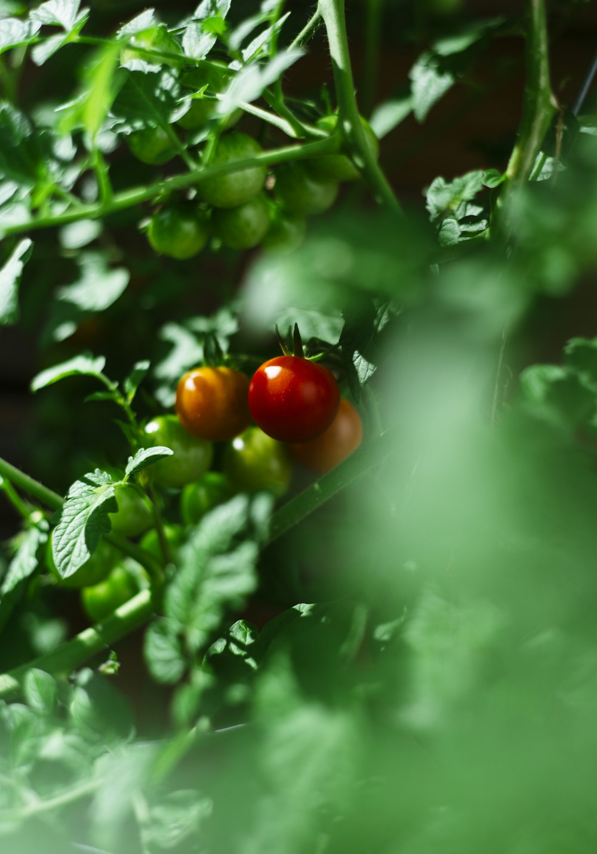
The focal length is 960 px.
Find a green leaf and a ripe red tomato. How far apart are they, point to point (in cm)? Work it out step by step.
Green leaf: pixel (83, 521), depth ~ 30.8 cm
Ripe red tomato: pixel (293, 398), depth ~ 31.9 cm
Gap in the image plane ~ 7.8 cm
Depth gap = 31.9 - 30.8 = 1.1 cm
Distance = sqrt(gap in the image plane**2 + depth gap**2) = sqrt(7.8**2 + 1.1**2) = 7.9 cm
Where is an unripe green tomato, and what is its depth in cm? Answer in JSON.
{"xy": [233, 180], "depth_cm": 32.6}
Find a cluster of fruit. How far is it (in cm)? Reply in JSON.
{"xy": [247, 461], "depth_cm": 38.5}
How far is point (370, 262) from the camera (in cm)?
18.9
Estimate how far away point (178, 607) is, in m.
0.32
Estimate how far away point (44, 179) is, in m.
0.29
